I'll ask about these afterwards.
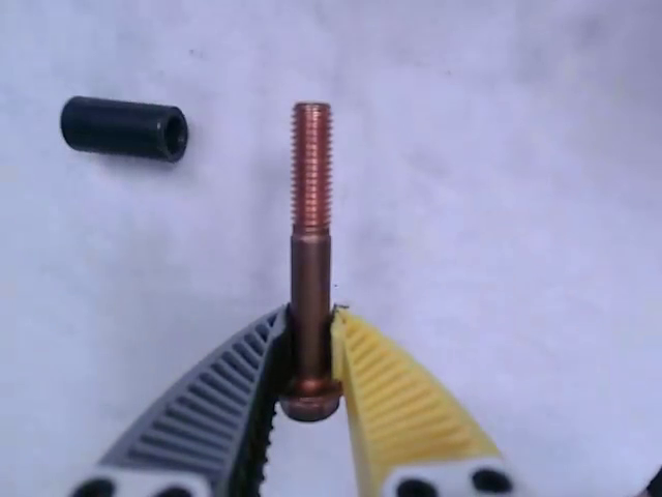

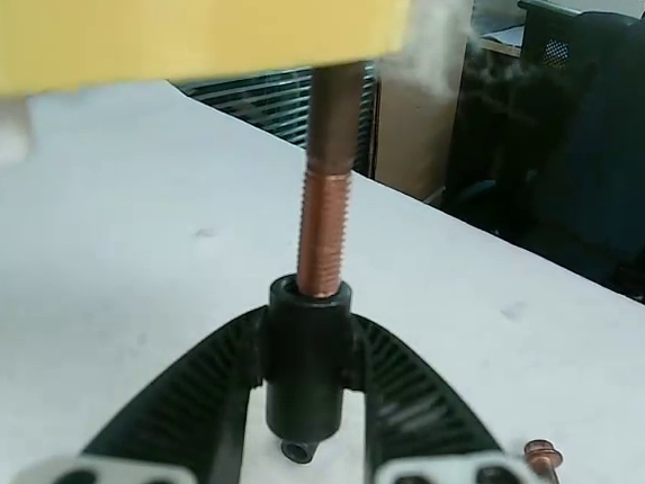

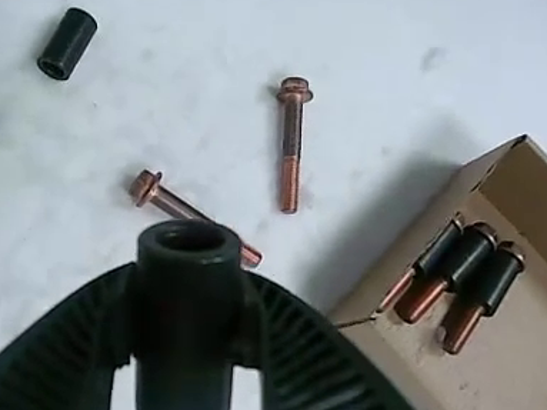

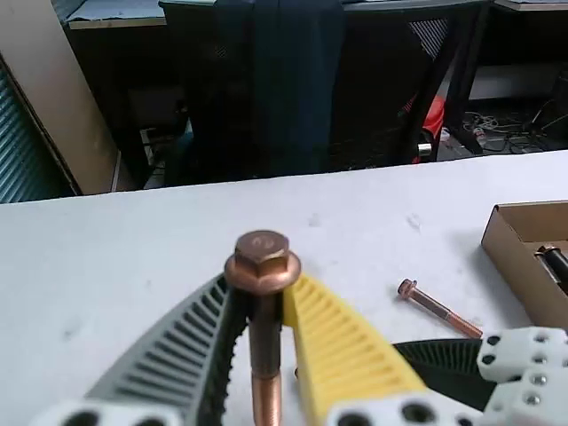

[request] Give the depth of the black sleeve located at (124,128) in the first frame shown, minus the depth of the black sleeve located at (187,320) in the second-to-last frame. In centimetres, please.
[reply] 3.5 cm
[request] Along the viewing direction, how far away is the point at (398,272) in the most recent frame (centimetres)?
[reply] 38.2 cm
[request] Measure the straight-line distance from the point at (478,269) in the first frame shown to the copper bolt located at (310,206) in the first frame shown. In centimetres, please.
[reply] 7.1 cm
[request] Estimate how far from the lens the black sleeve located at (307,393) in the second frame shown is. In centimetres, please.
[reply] 12.3 cm
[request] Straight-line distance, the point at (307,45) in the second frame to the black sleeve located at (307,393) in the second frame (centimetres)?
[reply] 8.3 cm
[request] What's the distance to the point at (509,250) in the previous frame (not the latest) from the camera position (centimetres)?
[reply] 35.7 cm
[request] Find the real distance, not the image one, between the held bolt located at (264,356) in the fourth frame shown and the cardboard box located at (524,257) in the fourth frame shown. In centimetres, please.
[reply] 29.6 cm
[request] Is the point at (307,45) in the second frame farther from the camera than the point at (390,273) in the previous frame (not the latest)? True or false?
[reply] false
